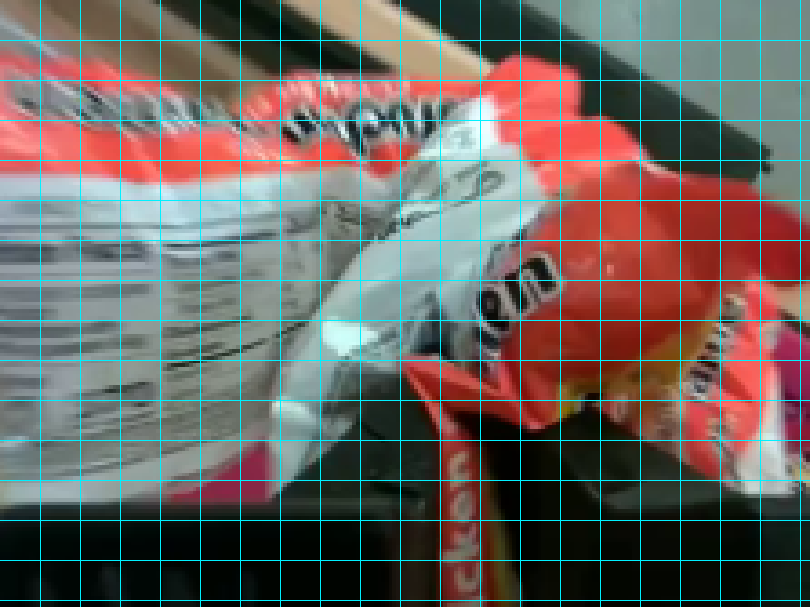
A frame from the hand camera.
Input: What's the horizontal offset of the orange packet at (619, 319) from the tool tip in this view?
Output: Right: 14mm
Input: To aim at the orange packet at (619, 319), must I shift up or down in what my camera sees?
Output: Up
